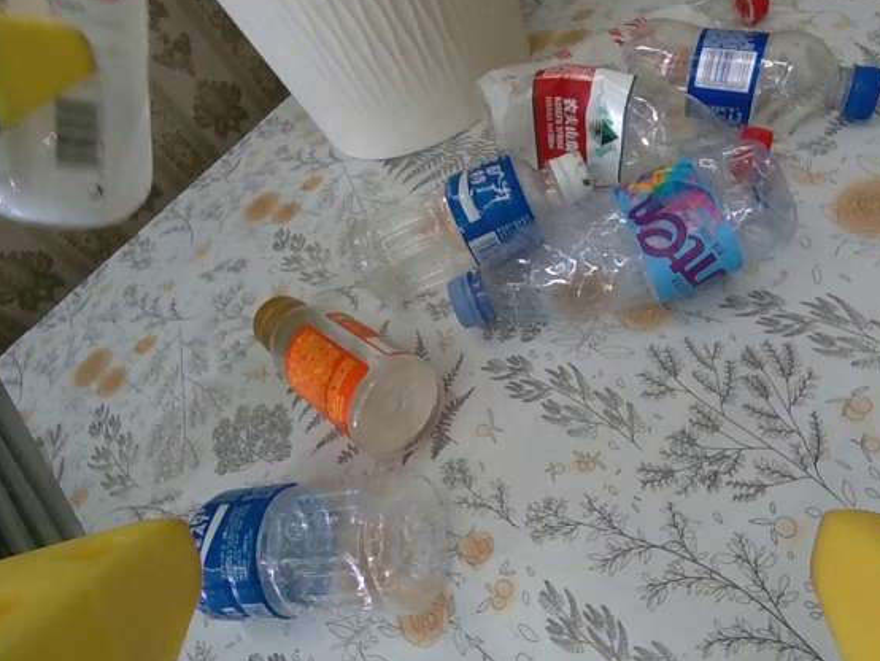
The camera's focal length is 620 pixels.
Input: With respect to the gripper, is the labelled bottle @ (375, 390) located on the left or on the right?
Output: Left.
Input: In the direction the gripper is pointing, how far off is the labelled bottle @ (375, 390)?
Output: 7.9 in.
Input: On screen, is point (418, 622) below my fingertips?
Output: Yes.
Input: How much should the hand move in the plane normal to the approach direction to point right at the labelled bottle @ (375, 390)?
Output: Left: 2.5 in, down: 3.9 in.
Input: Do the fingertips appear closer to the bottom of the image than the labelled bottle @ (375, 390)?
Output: Yes.
